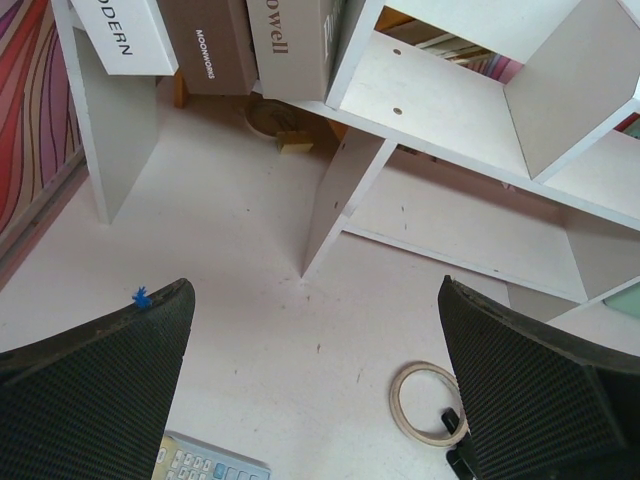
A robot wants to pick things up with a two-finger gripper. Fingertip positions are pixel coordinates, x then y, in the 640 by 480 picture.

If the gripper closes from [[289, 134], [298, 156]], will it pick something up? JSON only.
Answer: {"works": true}

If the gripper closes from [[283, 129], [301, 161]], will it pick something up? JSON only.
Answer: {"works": true}

